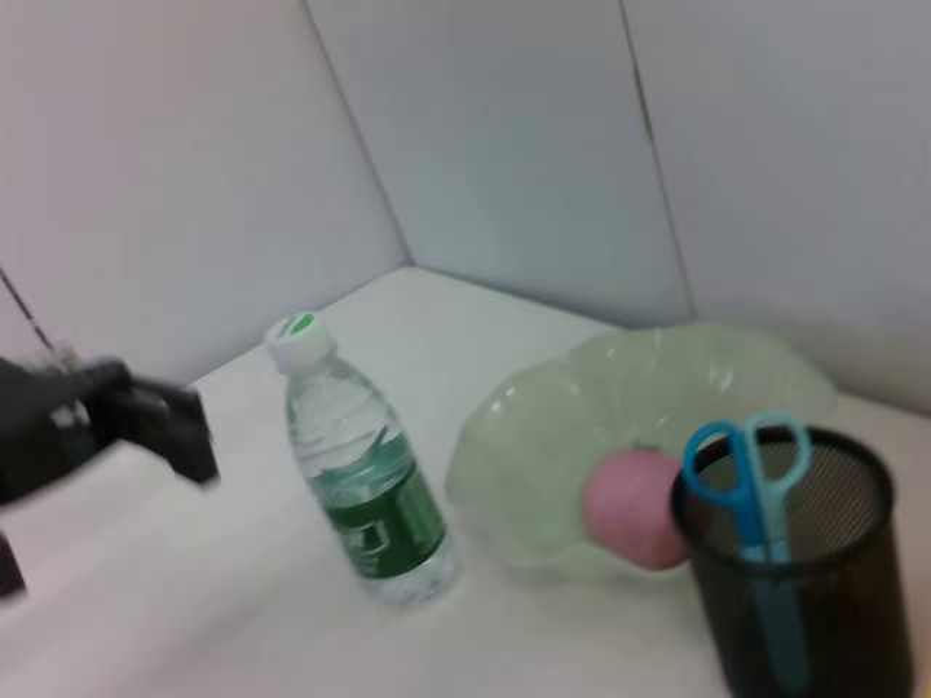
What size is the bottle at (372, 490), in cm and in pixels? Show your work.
Physical size ≈ 17.8 cm
Endpoints: (286, 318), (427, 599)
Size in the image = √((427 − 286)² + (599 − 318)²) = 314 px
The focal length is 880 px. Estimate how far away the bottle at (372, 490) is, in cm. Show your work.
Distance from the camera = focal length × physical size ÷ size in the image = 880 × 17.8 ÷ 314 = 49.9 cm
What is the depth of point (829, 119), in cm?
47.9
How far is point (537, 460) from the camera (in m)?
0.551
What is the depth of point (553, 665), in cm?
43.5
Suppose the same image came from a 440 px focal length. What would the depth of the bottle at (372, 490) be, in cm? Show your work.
Distance from the camera = focal length × physical size ÷ size in the image = 440 × 17.8 ÷ 314 = 24.9 cm
